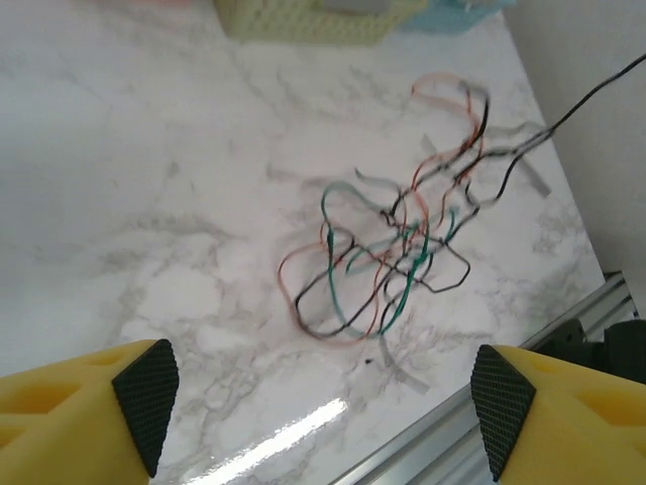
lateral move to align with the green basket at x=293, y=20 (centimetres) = 3 left
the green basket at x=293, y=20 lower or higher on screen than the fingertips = higher
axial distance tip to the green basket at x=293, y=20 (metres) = 0.35
